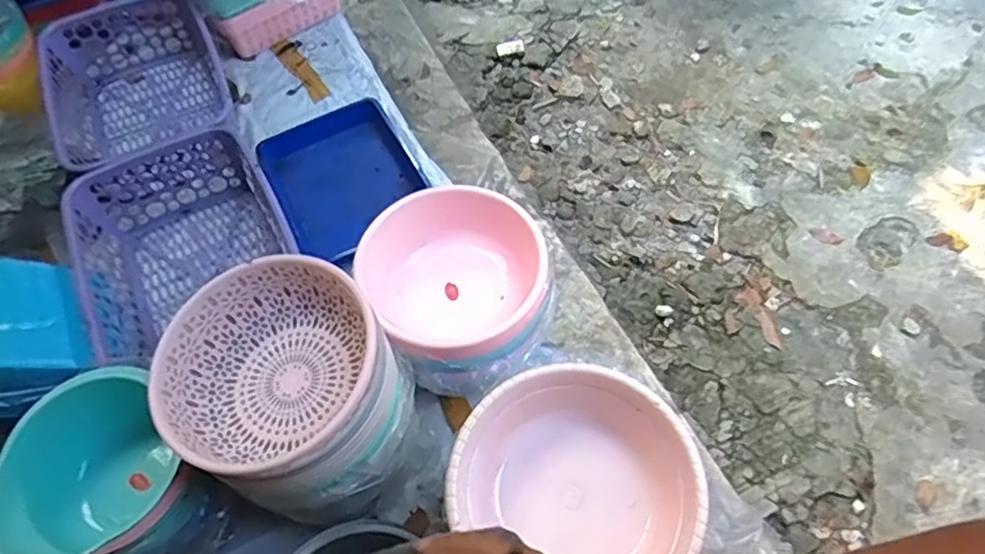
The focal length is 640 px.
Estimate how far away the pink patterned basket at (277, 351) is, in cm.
72.9
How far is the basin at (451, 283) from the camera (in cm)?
90.3
